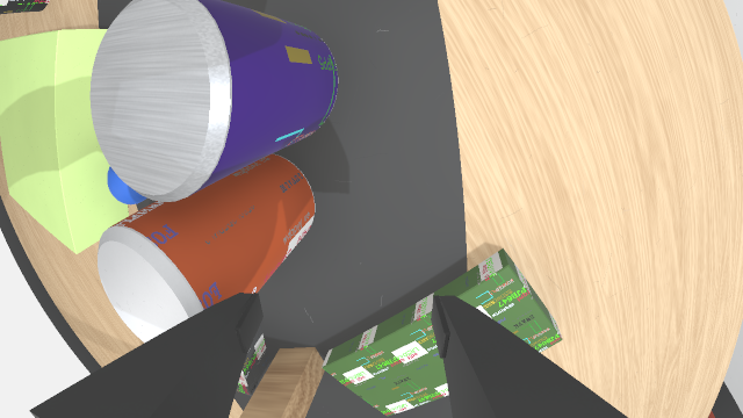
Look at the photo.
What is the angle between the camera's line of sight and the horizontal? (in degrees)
65
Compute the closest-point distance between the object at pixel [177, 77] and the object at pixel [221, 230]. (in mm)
7
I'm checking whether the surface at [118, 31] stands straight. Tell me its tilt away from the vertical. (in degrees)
90
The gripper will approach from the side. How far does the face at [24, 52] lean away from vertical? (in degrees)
90
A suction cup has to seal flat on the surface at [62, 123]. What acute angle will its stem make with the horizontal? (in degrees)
2
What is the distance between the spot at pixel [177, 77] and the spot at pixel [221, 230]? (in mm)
63
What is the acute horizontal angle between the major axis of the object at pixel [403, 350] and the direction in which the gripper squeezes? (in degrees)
43
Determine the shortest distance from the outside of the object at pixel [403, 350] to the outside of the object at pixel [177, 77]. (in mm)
130
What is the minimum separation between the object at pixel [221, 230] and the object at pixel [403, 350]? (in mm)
88
